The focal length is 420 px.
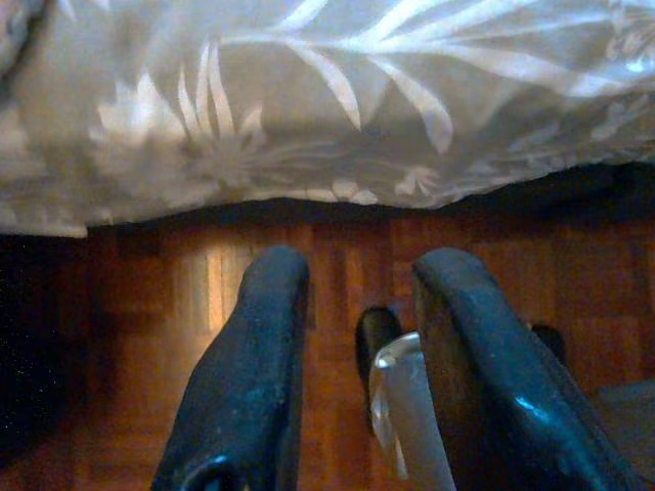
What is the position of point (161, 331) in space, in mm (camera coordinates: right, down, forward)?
(-269, 139, 653)

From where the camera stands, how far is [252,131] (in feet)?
0.84

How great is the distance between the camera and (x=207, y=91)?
0.24 metres

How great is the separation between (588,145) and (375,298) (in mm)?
402

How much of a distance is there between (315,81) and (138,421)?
2.060 feet

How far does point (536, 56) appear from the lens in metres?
0.23

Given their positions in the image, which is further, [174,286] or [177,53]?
[174,286]

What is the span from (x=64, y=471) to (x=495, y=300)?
0.81m

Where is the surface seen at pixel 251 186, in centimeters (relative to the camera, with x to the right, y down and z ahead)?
(-6.6, -4.8, 34.5)

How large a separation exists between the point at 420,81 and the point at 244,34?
0.10 metres

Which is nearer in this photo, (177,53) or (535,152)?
(177,53)

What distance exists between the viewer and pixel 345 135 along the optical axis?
25.8cm

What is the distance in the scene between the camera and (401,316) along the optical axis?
2.085 ft

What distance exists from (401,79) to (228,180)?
15.9 cm

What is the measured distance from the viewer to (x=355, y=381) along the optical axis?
63.0 cm

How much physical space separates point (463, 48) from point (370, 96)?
0.06 meters

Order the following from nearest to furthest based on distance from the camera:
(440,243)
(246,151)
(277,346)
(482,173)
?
(277,346), (246,151), (482,173), (440,243)

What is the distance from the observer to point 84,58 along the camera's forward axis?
23.3 centimetres

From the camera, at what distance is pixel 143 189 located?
1.097ft

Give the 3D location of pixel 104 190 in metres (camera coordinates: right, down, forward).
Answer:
(-0.181, -0.043, 0.328)

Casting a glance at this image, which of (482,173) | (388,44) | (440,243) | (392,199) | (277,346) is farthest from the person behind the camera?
(440,243)

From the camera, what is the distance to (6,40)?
8.74 inches

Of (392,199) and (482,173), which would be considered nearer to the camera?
(482,173)
